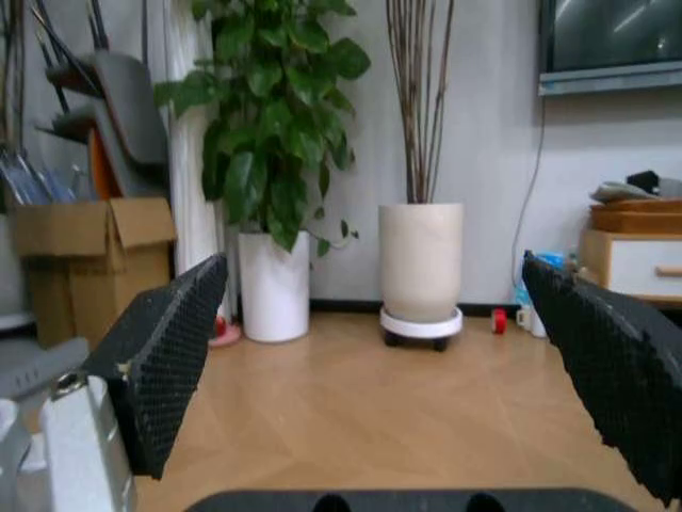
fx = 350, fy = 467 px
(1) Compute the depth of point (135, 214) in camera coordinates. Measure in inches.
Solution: I'd say 63.3 in.
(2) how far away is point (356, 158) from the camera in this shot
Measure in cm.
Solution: 207.9 cm from the camera.
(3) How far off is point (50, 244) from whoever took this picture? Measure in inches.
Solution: Looks like 59.9 in.
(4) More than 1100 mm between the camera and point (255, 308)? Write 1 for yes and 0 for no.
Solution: 1
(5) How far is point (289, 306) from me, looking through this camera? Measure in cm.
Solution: Around 174.3 cm.
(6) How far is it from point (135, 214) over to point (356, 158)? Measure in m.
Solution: Close to 1.195 m.
